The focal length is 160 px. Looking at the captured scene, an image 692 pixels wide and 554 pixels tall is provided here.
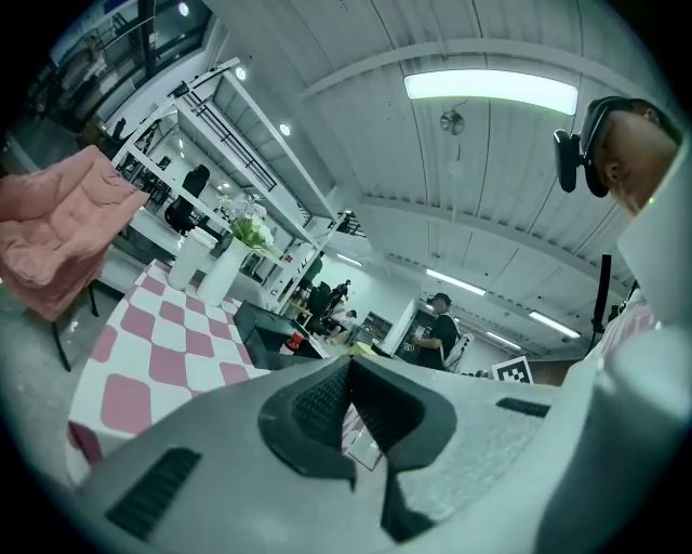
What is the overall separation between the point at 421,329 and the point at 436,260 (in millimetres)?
2459

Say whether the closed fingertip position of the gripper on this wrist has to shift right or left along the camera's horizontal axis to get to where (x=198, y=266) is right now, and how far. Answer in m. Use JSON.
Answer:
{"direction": "left", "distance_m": 0.473}

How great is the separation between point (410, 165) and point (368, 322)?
13.317 ft

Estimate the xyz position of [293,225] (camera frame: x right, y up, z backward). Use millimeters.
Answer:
(-563, 522, -1651)

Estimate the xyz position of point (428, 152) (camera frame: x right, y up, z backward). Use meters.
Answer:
(0.931, 1.399, -1.493)

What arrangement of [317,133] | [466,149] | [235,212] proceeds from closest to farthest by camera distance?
[235,212]
[466,149]
[317,133]

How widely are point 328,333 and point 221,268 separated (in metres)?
2.514

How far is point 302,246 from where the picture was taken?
83.09 inches

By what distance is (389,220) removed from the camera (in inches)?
123.80

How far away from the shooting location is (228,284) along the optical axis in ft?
1.617

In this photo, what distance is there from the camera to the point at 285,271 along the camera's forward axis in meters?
2.086

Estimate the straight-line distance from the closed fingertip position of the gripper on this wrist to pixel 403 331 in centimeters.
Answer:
531.1

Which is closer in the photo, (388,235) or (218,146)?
(218,146)

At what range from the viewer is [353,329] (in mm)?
4773

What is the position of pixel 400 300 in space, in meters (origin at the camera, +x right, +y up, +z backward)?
(1.557, -0.738, -4.587)

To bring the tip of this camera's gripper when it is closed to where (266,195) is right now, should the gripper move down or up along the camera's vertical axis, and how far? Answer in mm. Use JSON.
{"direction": "up", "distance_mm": 755}

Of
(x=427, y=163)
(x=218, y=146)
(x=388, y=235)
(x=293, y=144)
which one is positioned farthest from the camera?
(x=388, y=235)

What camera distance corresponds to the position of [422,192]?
2094mm

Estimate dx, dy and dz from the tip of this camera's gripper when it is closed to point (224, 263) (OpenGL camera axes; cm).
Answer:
(-41.0, 9.1, -35.6)

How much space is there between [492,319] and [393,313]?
3012 millimetres

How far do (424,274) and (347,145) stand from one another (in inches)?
129.15

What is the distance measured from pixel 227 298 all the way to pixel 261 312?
0.716ft

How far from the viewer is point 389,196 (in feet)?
8.446

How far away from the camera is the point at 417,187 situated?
2.076 metres

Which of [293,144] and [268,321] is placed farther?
[293,144]

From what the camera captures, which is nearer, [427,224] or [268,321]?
[268,321]

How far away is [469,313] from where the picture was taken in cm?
433.3
